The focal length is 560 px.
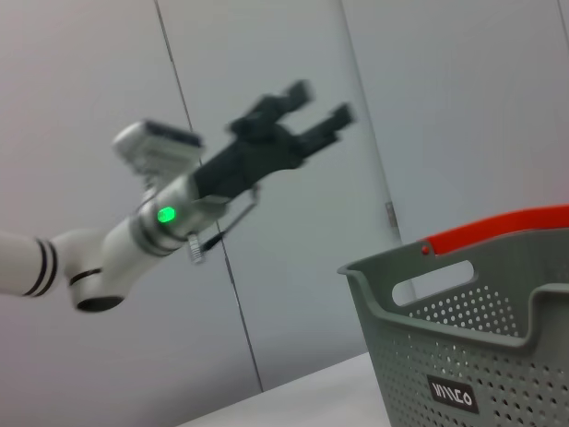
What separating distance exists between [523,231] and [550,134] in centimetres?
12.7

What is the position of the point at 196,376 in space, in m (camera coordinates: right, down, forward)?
(-0.147, 0.275, 0.947)

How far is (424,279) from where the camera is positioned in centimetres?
99.6

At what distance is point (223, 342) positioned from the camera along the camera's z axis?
0.96 metres

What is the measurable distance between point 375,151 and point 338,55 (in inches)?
7.23

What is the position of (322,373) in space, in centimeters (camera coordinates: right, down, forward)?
(5.8, 24.6, 86.3)

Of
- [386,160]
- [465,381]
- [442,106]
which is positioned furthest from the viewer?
[386,160]

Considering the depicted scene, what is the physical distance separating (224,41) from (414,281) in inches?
21.32

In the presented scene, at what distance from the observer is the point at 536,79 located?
26.62 inches

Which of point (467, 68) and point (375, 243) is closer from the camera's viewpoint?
point (467, 68)

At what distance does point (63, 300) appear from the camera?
0.91 meters

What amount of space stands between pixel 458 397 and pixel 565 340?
12.8 cm

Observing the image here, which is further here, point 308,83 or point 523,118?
point 308,83

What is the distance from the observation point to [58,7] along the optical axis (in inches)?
35.99

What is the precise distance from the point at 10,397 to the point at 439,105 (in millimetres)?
799

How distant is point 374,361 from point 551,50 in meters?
0.41

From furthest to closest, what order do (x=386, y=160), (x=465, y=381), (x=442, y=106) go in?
(x=386, y=160), (x=442, y=106), (x=465, y=381)

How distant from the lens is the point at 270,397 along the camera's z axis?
82.1 centimetres

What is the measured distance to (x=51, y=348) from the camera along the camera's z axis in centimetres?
90.1

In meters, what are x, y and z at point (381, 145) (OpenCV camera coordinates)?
(0.172, -0.121, 0.990)

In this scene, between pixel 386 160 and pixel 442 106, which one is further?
pixel 386 160

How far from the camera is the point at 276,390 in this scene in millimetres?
841

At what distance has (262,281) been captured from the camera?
976mm
